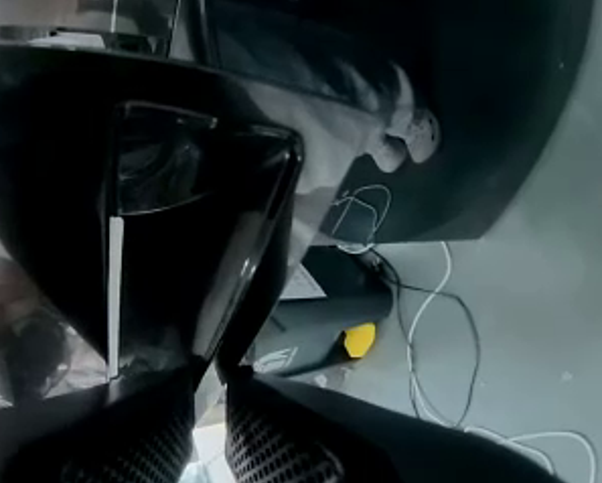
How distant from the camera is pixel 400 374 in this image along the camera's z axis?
0.874m

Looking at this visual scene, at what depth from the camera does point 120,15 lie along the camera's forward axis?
0.460 ft

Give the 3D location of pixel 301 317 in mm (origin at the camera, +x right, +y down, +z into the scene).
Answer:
(3, 176, 717)

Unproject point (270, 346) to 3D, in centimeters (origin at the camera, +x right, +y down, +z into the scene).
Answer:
(-6.3, 24.2, 70.0)

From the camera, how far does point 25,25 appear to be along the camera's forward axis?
0.114 m

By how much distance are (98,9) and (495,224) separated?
786 millimetres

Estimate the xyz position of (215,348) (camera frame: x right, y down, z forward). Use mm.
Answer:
(-29, 39, 104)

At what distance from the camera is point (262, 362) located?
72.4 cm

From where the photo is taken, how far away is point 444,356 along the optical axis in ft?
2.556

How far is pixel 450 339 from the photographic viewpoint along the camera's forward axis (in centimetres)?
76.8

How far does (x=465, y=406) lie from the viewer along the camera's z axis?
2.364 feet

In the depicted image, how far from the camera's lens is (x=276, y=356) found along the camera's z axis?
29.19 inches

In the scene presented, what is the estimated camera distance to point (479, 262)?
2.337ft
